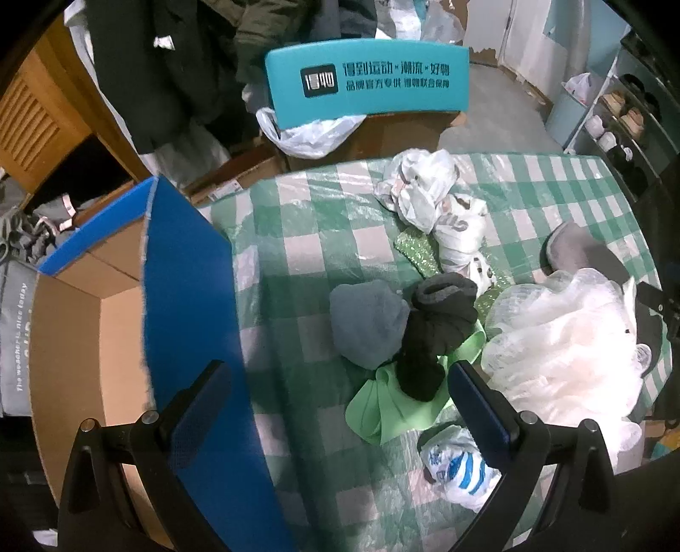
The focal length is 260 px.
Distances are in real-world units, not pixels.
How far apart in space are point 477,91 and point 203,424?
4.858 feet

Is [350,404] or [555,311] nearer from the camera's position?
[555,311]

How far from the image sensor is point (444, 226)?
187mm

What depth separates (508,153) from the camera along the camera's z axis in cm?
23.5

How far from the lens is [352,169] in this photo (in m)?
0.234

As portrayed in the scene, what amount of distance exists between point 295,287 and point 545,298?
18.8 cm

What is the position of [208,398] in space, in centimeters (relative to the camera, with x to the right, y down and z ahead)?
(-4.8, 4.1, 8.1)

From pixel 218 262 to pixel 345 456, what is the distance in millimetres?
177

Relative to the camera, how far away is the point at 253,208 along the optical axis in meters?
0.223

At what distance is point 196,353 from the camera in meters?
0.128

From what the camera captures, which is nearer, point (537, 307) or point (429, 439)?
point (537, 307)

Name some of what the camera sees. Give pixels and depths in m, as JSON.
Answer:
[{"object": "light green cloth", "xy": [395, 408], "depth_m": 0.168}, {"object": "checked table", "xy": [314, 238], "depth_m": 0.218}, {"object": "grey-blue fuzzy hat", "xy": [368, 323], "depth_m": 0.161}, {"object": "blue-striped white bag", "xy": [459, 467], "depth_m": 0.120}, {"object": "teal sign", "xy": [366, 81], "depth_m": 0.306}]

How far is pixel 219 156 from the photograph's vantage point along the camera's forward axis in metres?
0.614

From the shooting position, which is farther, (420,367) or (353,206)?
(353,206)

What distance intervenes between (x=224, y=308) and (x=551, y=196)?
38.5cm

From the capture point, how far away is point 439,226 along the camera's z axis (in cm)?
19.0

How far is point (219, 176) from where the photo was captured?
58.9 cm

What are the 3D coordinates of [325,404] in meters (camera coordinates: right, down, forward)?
(-0.010, 0.085, 0.174)
